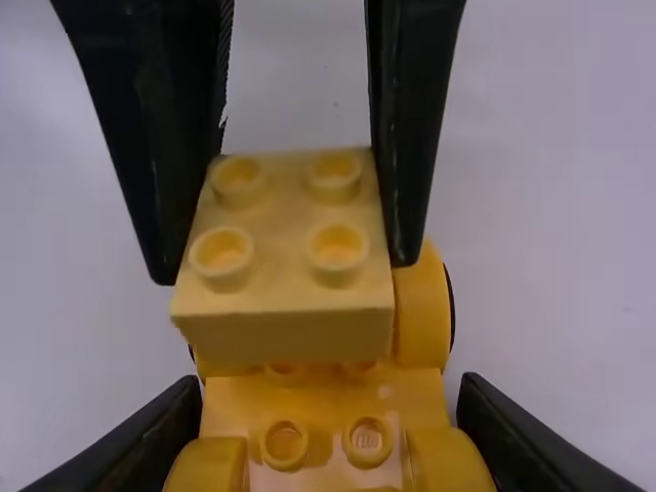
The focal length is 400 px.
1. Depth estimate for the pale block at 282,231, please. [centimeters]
Approximately 6.9 centimeters.
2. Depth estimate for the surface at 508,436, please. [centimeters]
Approximately 6.8 centimeters.
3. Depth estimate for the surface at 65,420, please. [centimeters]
Approximately 9.7 centimeters.
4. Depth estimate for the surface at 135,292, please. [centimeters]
Approximately 11.8 centimeters.
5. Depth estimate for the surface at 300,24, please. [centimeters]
Approximately 20.9 centimeters.
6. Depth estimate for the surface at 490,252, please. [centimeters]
Approximately 12.6 centimeters.
